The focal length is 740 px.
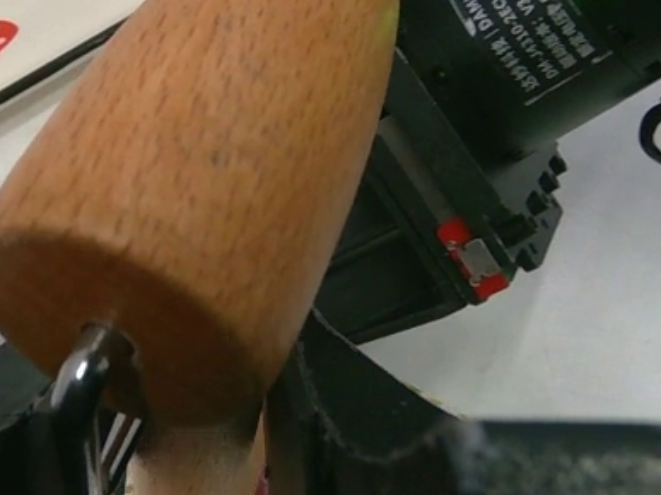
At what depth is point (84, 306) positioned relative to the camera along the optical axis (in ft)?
0.234

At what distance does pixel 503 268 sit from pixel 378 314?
0.148 feet

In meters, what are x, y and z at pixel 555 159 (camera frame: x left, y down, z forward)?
(-0.063, -0.025, 0.218)

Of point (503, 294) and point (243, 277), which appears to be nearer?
point (243, 277)

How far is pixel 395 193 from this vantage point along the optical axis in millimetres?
179

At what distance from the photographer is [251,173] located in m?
0.074

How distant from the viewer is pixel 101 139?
0.070 meters

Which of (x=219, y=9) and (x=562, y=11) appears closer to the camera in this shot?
(x=219, y=9)

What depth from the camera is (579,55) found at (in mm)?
162

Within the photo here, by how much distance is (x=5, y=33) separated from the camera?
1.035ft

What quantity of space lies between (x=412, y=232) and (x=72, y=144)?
0.403 feet

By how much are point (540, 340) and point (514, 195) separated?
0.343ft

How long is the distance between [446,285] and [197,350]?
120 millimetres

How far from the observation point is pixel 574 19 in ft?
0.520

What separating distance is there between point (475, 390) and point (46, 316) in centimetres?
20.0

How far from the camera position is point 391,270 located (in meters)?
0.200

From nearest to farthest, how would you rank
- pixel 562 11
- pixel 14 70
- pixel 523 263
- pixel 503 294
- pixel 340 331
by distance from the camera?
pixel 562 11
pixel 523 263
pixel 340 331
pixel 503 294
pixel 14 70

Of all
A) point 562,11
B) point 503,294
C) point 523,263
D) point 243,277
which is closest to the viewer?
point 243,277

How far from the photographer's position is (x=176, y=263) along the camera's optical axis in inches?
2.65

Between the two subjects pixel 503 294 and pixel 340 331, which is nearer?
pixel 340 331

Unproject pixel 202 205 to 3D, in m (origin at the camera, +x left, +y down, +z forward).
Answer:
(0.012, -0.004, 0.070)

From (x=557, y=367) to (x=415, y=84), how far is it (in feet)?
0.444

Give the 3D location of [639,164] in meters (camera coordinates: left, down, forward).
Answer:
(-0.121, -0.034, 0.311)
